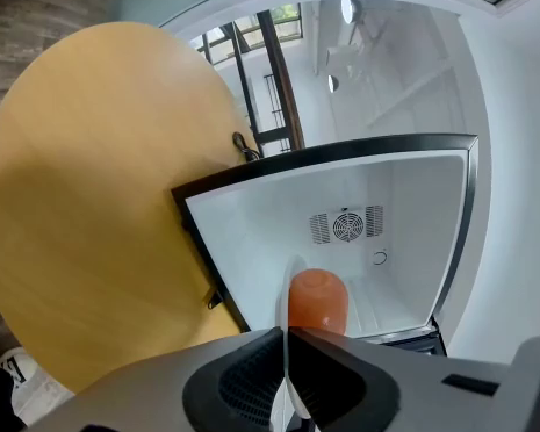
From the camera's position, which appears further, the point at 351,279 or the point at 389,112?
the point at 389,112

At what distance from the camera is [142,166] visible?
23.7 centimetres

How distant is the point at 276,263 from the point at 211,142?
387mm

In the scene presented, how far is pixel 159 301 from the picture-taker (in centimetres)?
21.3

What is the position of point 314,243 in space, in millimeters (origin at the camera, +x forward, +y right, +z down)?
(472, 123, 75)

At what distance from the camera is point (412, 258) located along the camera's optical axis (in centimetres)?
31.8

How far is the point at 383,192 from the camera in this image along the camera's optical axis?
15.16 inches

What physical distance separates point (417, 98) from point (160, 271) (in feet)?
13.063

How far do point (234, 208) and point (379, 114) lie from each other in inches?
172.03

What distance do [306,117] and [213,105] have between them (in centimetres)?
373.5

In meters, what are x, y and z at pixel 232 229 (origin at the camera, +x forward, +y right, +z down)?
(0.344, -0.074, 0.026)

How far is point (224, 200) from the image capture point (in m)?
0.340

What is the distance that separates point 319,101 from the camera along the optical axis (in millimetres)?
3475

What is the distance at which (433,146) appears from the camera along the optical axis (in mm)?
165

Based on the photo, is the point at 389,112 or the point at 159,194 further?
the point at 389,112

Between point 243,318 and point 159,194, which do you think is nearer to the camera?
point 159,194

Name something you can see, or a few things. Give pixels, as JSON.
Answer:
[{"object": "sausage", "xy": [317, 300]}]

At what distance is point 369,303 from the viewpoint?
0.369 m
